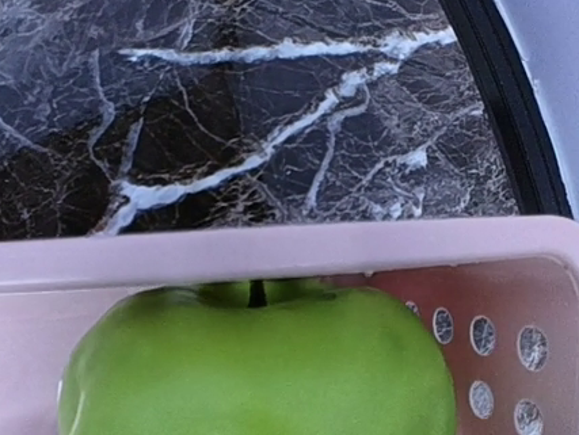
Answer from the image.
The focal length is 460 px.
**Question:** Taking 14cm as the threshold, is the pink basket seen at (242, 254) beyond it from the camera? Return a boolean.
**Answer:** false

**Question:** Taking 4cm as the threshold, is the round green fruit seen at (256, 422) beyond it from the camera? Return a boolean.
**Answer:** true

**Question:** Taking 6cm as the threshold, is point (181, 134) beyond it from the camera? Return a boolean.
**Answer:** true

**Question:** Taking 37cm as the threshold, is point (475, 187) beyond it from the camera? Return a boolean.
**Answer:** false

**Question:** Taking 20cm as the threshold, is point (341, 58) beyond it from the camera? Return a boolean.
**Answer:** false

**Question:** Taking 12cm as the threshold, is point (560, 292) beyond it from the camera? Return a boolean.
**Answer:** false

